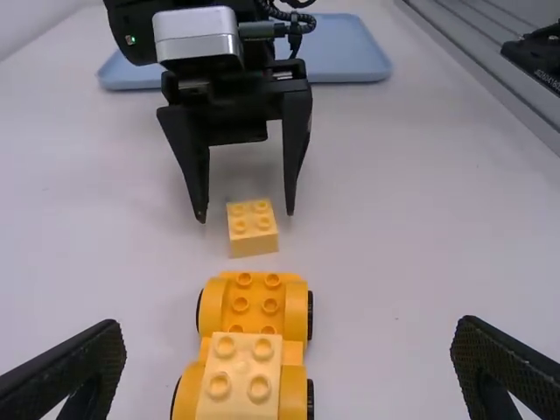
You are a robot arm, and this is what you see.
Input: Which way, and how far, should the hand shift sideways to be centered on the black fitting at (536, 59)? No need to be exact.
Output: That's 10 inches to the right.
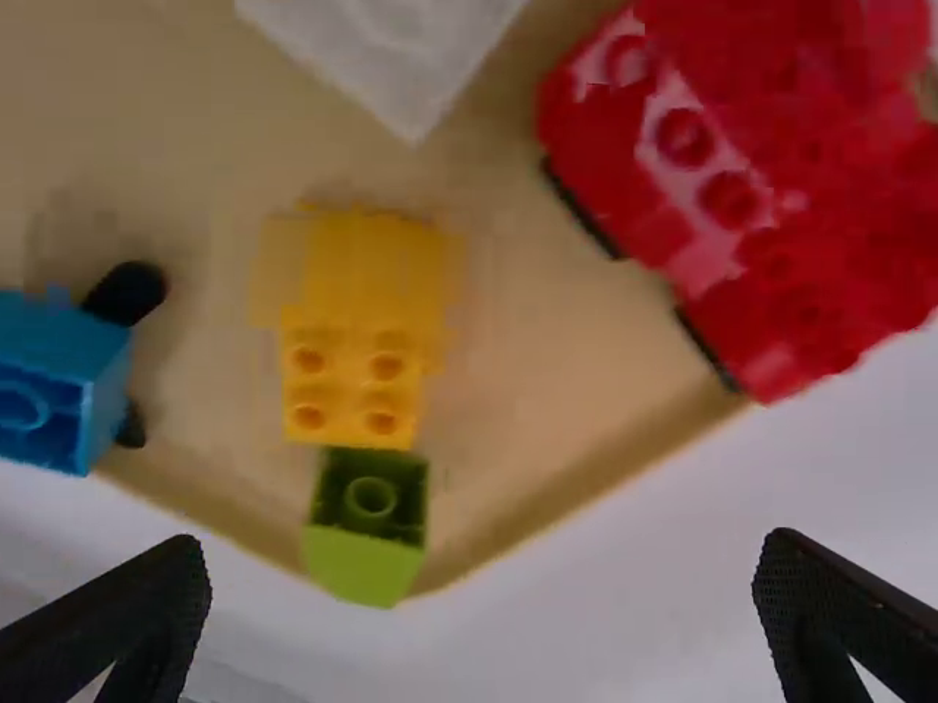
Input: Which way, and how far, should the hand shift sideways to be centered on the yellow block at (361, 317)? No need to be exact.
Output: That's 1 inch to the left.
